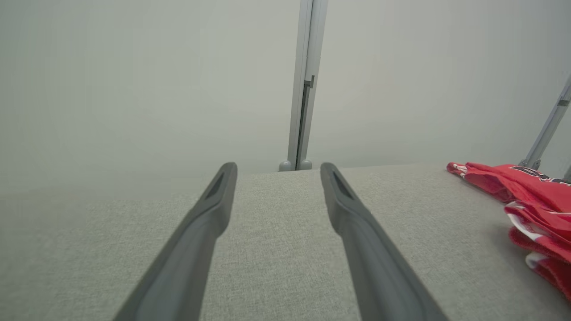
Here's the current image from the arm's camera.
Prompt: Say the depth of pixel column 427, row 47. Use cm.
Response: Depth: 64.8 cm.

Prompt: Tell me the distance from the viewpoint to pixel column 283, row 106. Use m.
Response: Around 0.640 m.

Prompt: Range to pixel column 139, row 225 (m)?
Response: Its depth is about 0.258 m.

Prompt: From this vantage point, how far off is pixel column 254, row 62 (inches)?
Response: That's 22.6 in.

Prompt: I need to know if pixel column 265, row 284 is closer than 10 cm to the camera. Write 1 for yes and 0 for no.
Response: 0

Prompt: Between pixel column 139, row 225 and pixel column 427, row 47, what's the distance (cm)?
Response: Somewhere around 82.6 cm.

